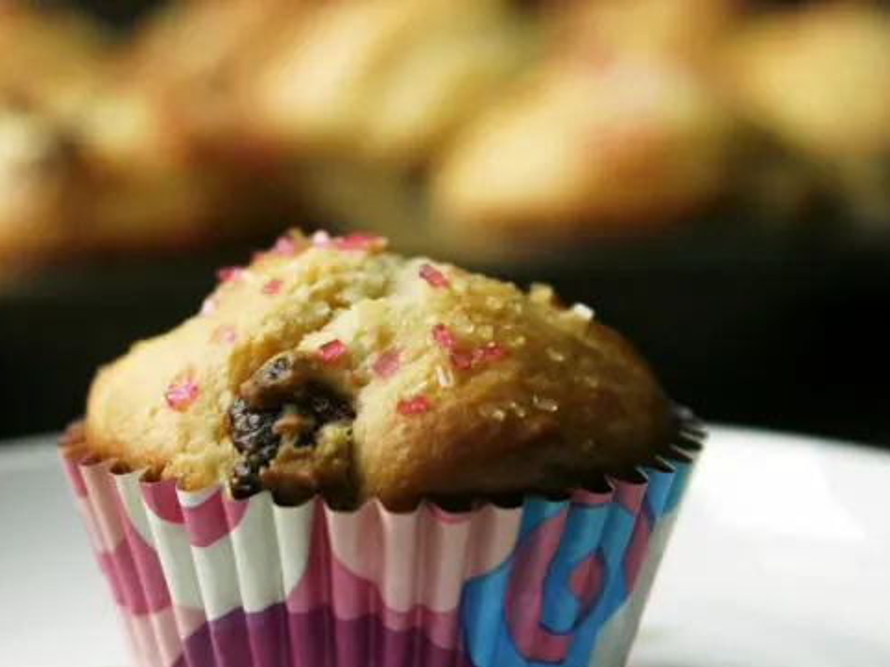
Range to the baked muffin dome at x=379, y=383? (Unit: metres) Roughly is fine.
~0.30 metres
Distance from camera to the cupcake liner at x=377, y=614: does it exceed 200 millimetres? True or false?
True
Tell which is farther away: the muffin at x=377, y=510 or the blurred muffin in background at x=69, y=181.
The blurred muffin in background
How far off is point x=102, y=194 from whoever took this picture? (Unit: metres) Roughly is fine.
~0.51 metres
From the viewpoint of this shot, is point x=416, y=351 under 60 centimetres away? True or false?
True
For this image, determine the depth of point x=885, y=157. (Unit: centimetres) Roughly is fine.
~61 centimetres
